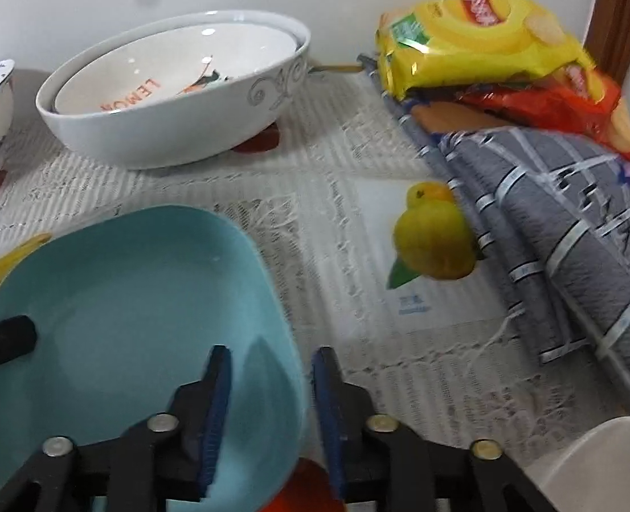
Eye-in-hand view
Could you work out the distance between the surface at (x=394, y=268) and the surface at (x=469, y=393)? The actual distance between the surface at (x=394, y=268) and the surface at (x=469, y=393) is close to 71mm.
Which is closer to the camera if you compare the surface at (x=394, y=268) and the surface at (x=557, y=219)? Between the surface at (x=394, y=268) and the surface at (x=557, y=219), the one more in the foreground is the surface at (x=557, y=219).
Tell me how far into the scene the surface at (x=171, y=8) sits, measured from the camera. The z-distance from the camera to the surface at (x=171, y=8) is 248mm.
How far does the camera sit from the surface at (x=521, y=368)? Looking through the camera, the surface at (x=521, y=368) is about 142mm away.
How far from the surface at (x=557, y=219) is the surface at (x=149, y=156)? Straight-line distance, the surface at (x=149, y=156) to the surface at (x=557, y=219): 211mm.
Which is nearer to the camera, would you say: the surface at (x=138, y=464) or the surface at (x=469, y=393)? For the surface at (x=138, y=464) versus the surface at (x=469, y=393), closer to the camera is the surface at (x=138, y=464).
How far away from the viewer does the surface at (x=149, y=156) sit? The distance between the lens and the surface at (x=149, y=156) is 176mm.
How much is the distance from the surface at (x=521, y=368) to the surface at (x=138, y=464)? As the crow flies, the surface at (x=521, y=368) to the surface at (x=138, y=464) is 162mm.
